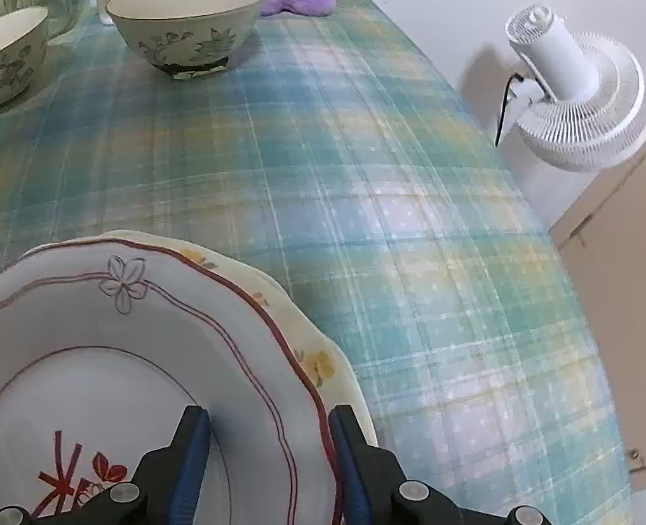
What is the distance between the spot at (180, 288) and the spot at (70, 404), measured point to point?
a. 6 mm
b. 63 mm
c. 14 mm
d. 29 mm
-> b. 63 mm
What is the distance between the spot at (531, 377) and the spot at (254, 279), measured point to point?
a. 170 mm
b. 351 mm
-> a. 170 mm
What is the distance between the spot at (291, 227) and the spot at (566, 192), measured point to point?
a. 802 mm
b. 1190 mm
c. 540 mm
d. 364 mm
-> b. 1190 mm
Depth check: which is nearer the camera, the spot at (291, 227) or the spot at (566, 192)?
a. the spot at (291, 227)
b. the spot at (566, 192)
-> a. the spot at (291, 227)
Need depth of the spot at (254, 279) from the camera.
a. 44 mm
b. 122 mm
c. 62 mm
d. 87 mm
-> b. 122 mm
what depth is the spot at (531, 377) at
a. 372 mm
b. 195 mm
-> b. 195 mm
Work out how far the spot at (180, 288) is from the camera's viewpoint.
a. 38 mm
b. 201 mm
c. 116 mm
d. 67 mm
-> c. 116 mm
